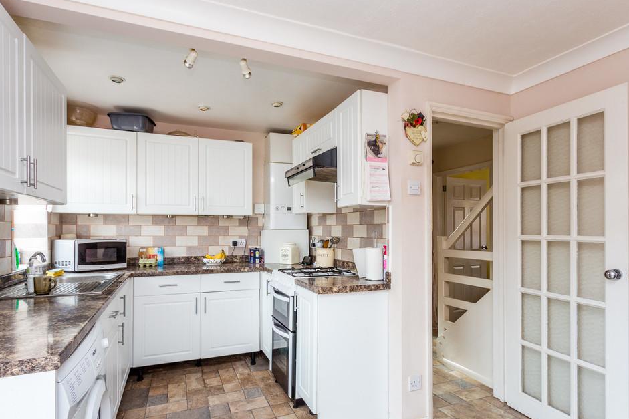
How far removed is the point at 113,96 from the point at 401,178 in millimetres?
2464

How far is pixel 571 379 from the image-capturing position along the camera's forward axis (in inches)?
84.4

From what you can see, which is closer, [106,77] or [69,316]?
[69,316]

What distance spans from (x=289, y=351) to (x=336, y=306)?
25.4 inches

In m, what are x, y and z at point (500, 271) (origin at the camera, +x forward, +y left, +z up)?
(2.66, -1.38, -0.46)

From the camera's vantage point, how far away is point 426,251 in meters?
2.38

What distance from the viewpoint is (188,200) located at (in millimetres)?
3524

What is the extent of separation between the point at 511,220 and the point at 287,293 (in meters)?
1.70

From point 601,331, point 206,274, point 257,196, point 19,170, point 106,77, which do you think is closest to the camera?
point 19,170

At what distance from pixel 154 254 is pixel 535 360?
339 cm

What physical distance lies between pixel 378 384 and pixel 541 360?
107 cm

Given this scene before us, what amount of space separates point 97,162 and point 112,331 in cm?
173

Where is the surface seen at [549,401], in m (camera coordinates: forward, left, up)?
(2.30, -1.51, -1.23)

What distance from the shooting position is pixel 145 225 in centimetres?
367

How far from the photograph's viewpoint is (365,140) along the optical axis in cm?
236

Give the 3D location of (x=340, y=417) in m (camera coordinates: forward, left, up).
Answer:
(2.23, -0.16, -1.30)

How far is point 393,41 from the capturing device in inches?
84.6

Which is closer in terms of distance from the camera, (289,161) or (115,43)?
(115,43)

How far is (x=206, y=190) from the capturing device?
3.59 m

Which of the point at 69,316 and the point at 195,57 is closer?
the point at 69,316

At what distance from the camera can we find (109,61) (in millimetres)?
2401

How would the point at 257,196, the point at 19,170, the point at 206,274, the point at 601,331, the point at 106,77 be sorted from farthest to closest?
the point at 257,196, the point at 206,274, the point at 106,77, the point at 601,331, the point at 19,170

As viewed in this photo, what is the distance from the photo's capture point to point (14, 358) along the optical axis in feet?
3.44
